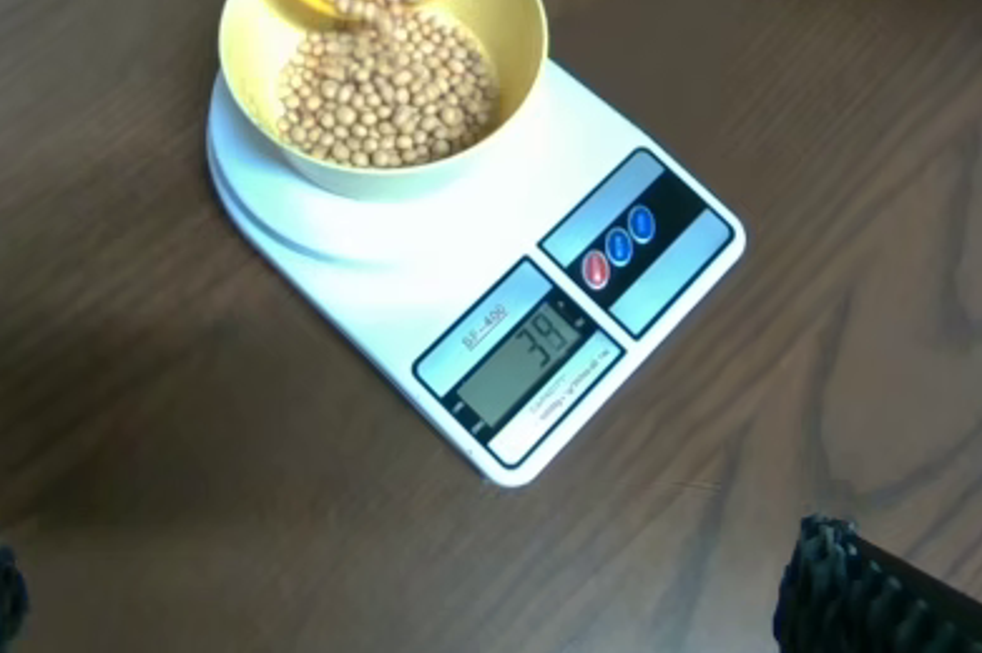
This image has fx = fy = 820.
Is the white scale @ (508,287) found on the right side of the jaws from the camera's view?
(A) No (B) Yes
B
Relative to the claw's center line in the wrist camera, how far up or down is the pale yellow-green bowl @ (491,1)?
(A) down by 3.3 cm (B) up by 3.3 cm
B
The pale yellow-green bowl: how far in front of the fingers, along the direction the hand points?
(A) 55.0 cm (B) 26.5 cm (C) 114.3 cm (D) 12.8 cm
B
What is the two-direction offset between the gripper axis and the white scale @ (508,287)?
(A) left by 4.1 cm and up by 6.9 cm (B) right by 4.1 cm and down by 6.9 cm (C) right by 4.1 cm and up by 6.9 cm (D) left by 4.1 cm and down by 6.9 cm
B
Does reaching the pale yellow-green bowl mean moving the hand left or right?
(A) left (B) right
B
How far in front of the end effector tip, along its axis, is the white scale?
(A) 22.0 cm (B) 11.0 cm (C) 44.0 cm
A
